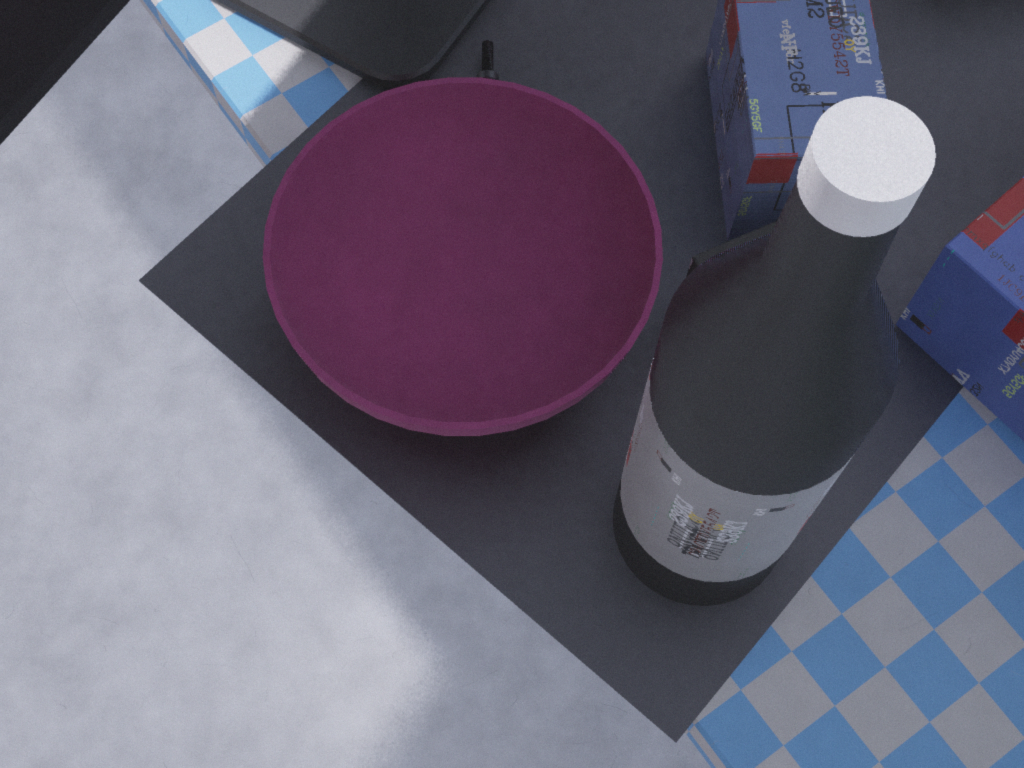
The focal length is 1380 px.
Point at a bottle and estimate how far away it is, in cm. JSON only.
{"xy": [772, 367], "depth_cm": 40.3}
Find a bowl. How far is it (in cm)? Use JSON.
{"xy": [462, 255], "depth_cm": 65.8}
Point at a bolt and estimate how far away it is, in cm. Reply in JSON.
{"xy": [487, 61], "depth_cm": 69.7}
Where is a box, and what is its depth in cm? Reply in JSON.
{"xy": [781, 92], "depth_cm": 61.2}
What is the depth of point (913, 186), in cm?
33.1
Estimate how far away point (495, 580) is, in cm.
60.0
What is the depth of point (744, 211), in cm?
64.2
